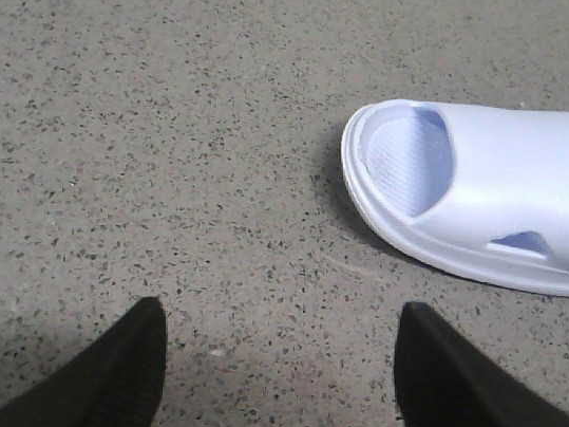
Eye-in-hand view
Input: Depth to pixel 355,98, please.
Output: I'd say 30.6 cm.
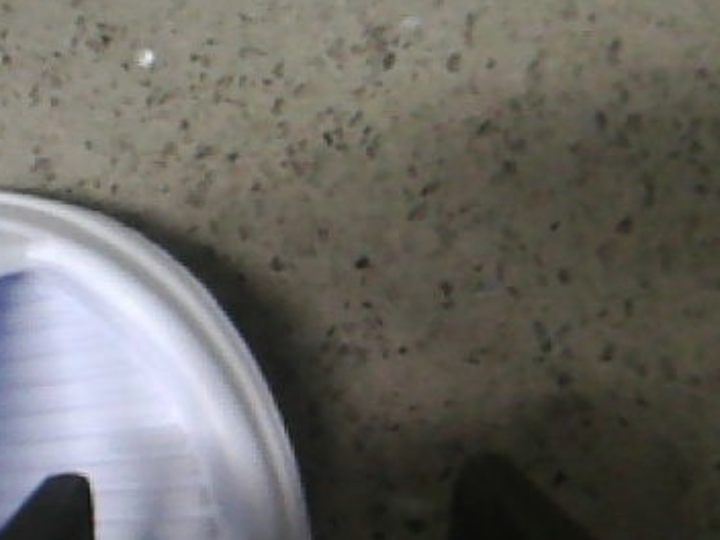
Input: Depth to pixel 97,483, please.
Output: I'd say 14.4 cm.
